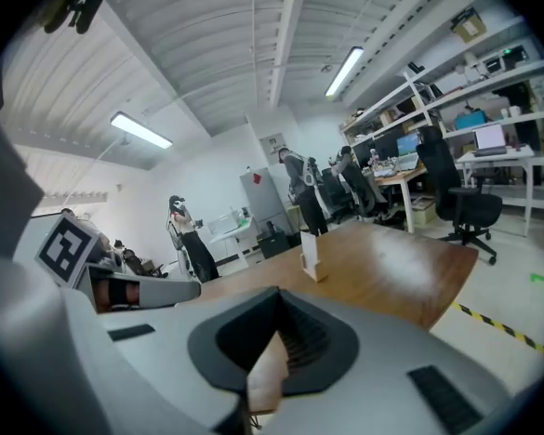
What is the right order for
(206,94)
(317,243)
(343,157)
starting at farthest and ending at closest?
(206,94) → (343,157) → (317,243)

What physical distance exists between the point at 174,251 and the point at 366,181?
12.481ft

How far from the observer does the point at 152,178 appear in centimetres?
262.1

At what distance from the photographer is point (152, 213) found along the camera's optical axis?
2.697 metres

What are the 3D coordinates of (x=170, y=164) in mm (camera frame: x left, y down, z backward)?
(2266, -1150, -2632)

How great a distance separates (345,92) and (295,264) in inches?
171.13

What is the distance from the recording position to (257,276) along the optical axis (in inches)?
22.94

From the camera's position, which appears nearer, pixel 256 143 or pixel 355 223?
pixel 355 223

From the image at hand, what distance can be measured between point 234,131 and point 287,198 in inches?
73.27

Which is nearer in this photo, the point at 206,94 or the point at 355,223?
the point at 355,223

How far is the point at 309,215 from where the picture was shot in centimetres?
195.5

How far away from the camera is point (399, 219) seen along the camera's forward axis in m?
1.297

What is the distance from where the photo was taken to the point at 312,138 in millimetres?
2809

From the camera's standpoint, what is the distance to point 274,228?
82.56 inches

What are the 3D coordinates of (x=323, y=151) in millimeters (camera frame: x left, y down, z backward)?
(-1145, -1475, -2848)

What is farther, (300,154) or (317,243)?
(300,154)

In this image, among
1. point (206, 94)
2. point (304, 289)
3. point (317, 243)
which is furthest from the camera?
point (206, 94)

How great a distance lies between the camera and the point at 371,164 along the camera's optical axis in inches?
75.26

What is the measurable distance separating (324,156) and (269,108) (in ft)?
5.278

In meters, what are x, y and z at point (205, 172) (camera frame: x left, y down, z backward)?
(1.390, -0.937, -2.713)

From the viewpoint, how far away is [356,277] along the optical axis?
341mm

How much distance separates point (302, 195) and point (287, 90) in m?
2.324

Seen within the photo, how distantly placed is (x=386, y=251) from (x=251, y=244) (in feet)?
8.724
